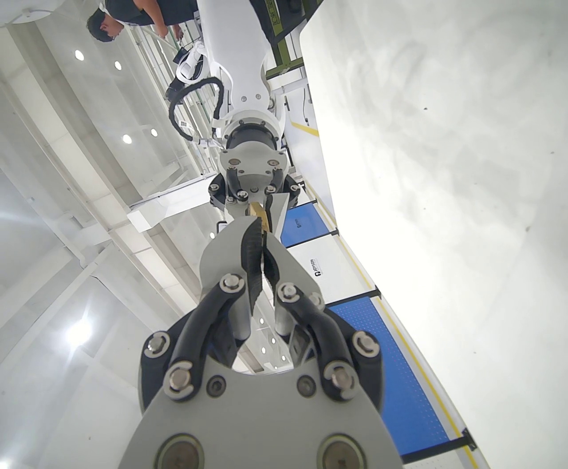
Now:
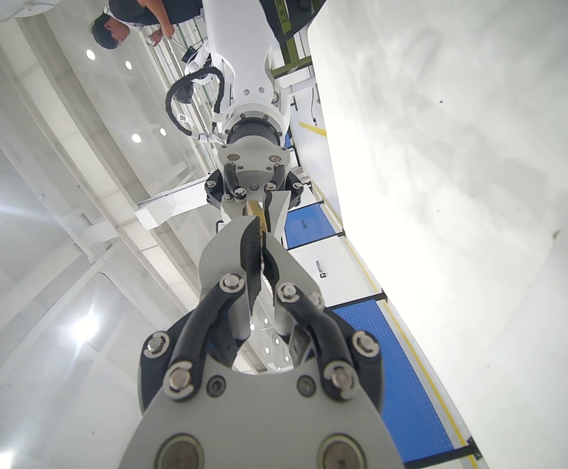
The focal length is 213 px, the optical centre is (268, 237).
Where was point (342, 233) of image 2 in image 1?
[336, 232]
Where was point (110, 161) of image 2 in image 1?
[100, 163]
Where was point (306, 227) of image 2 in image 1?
[300, 226]
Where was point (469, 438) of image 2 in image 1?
[464, 429]
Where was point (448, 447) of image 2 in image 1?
[443, 439]
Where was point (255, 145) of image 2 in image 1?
[254, 150]
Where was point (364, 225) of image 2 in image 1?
[357, 223]
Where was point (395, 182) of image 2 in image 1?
[385, 182]
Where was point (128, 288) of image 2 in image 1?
[121, 292]
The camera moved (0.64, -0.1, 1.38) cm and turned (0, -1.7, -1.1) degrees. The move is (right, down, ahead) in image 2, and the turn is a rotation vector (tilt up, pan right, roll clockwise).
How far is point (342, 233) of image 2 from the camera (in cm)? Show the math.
In image 1: (336, 232)
Lens distortion: small
With the camera's turn undone = (336, 232) rotated by (0, 1.7, 1.1) degrees = (343, 233)
Disparity in x = 343 - 342 = 1 px, too small to triangulate
Depth by eye ≈ 361.9 cm
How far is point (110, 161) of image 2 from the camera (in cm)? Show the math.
In image 1: (100, 163)
Lens distortion: too large to triangulate
Depth by eye ≈ 344.1 cm
